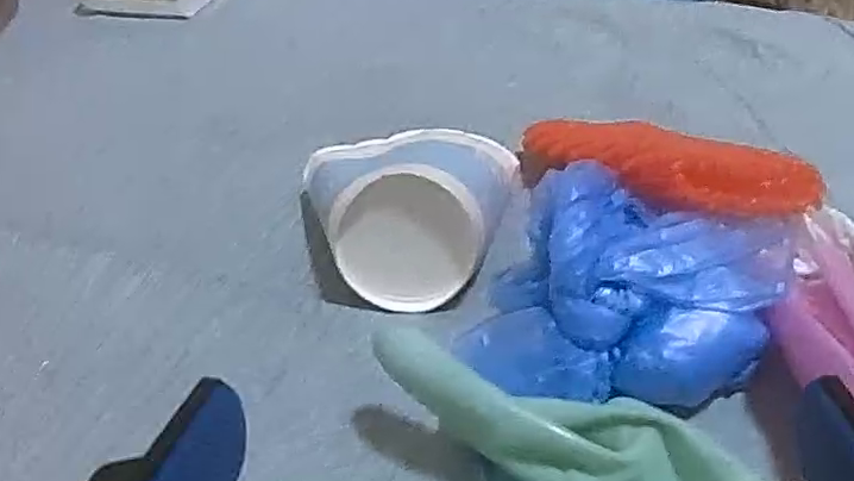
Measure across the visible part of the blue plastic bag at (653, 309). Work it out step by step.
Real span ≈ 8.0 cm
Edge pixels: (516, 267), (765, 345)
Span in pixels = √((765 − 516)² + (345 − 267)²) = 261 px
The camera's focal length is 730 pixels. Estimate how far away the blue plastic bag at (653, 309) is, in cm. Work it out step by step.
Depth = focal length × real span / span in pixels = 730 × 8.0 / 261 = 22.4 cm
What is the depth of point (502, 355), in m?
0.201
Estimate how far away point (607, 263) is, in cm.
20.6
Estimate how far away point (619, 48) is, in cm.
44.1
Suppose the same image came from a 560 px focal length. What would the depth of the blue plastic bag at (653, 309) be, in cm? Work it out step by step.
Depth = focal length × real span / span in pixels = 560 × 8.0 / 261 = 17.2 cm
